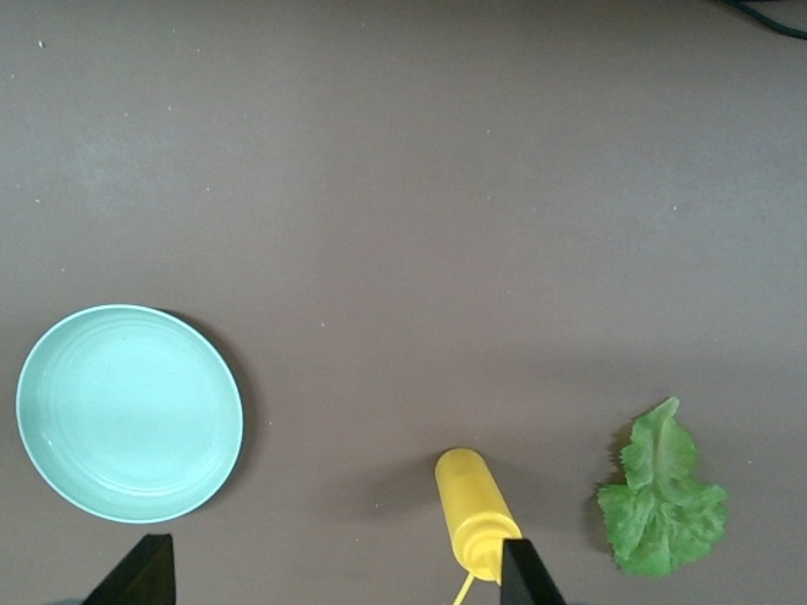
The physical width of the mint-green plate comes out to 19.6 cm.
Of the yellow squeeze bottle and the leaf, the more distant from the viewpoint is the leaf.
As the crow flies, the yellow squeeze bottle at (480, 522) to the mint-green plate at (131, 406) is 32.4 cm.
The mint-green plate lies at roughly 50.2 cm from the camera.
